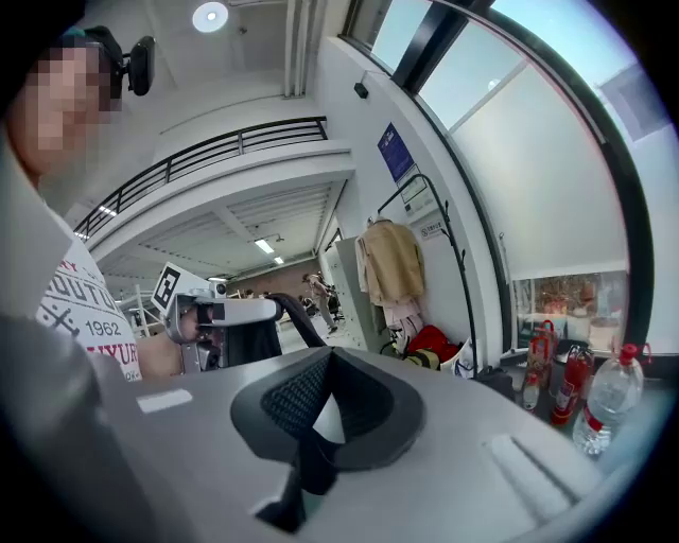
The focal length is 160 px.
The range from the camera to the spot at pixel (x=425, y=285) is 1.41 m.
Straight-line distance, the spot at pixel (x=204, y=188) to the spot at pixel (x=407, y=238): 2.41 m.
From the viewpoint of this photo, the spot at pixel (x=204, y=188) is 1.52 m away.
